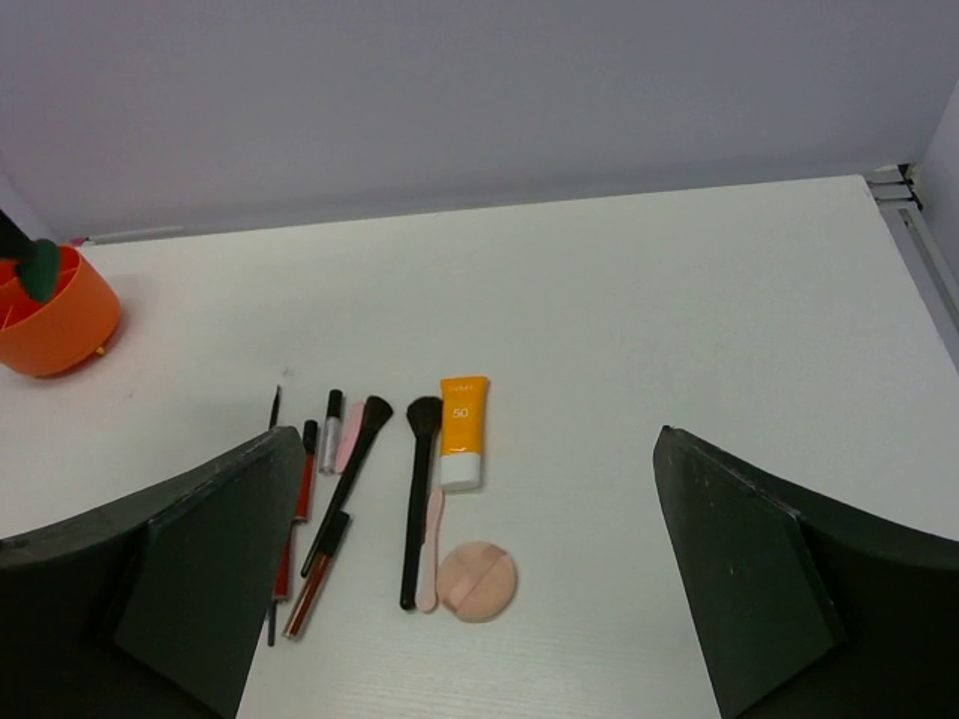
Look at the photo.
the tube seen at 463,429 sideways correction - 1 centimeter to the left
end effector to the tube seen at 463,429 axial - 21 centimeters
